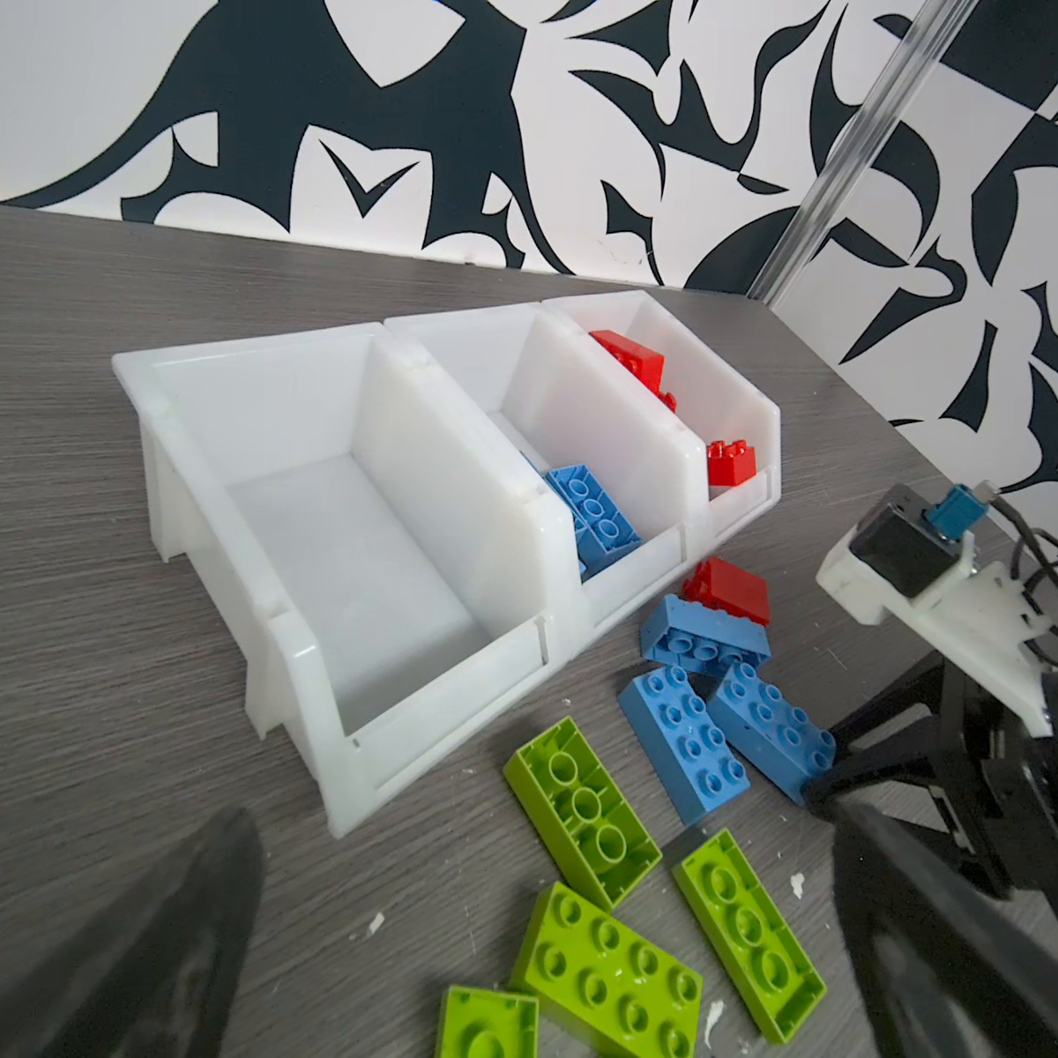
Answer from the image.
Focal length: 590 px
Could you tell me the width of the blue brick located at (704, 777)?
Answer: 0.04 metres, roughly.
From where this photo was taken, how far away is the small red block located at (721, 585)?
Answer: Looks like 0.35 metres.
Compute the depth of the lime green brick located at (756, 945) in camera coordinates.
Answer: 0.24 metres.
